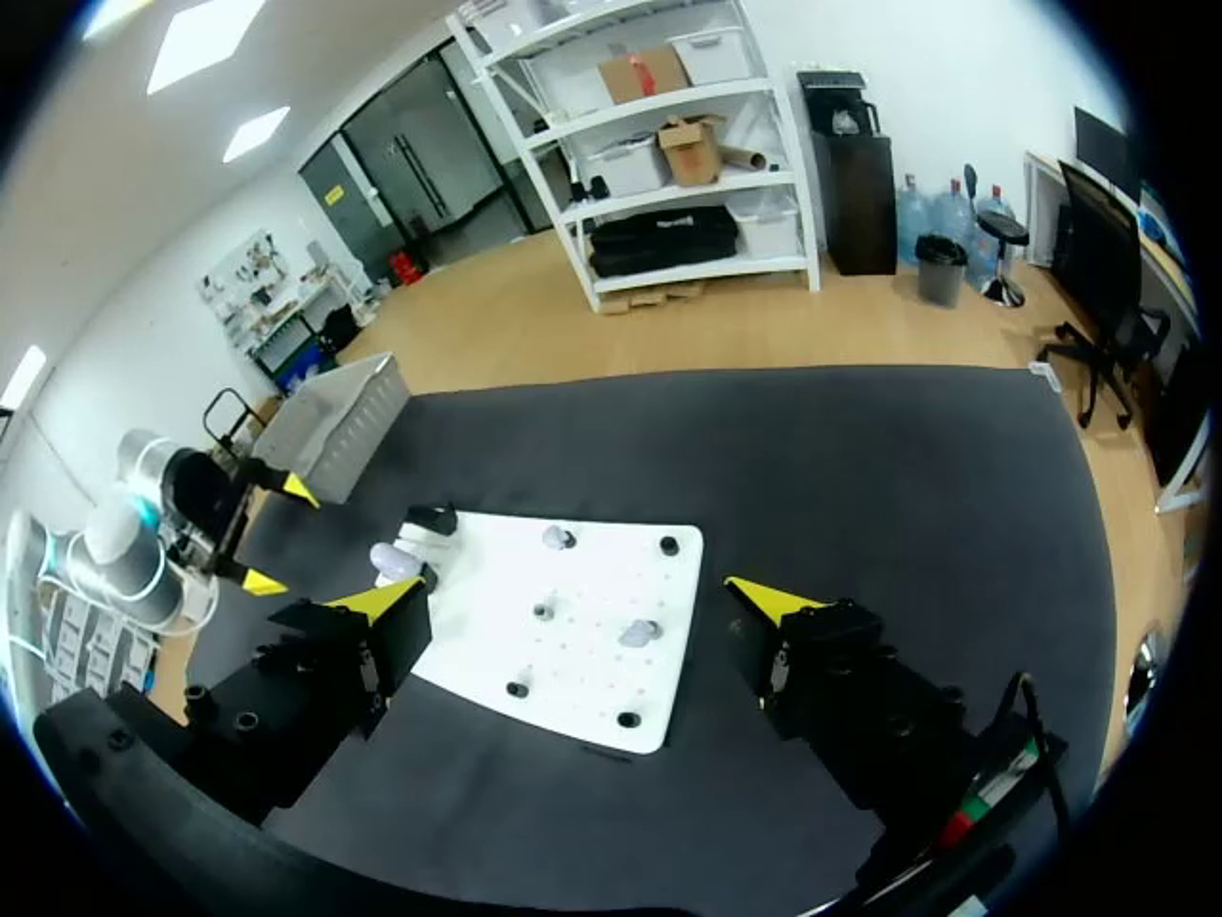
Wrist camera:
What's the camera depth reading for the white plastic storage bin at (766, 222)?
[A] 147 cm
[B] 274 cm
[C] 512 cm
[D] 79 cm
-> A
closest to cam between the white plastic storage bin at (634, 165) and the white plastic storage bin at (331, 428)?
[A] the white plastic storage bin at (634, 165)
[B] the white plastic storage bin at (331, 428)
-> B
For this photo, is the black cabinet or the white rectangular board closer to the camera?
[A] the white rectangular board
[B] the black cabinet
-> A
